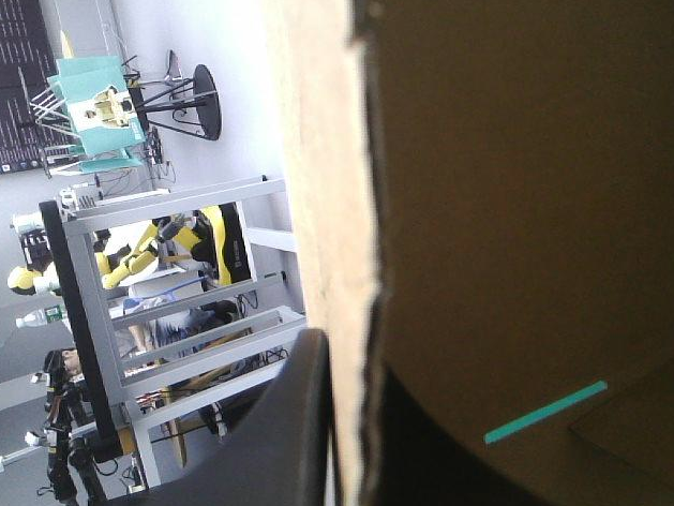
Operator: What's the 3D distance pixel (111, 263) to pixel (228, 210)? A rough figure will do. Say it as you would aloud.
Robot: Three feet.
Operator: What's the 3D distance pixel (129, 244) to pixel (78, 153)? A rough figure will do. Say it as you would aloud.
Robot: Two feet.
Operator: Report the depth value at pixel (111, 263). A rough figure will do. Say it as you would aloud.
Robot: Eleven feet.
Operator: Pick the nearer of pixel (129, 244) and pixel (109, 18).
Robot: Pixel (129, 244).
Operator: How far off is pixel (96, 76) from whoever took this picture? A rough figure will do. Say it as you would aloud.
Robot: Ten feet.
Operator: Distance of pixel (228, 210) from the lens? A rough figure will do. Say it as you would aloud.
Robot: Eleven feet.
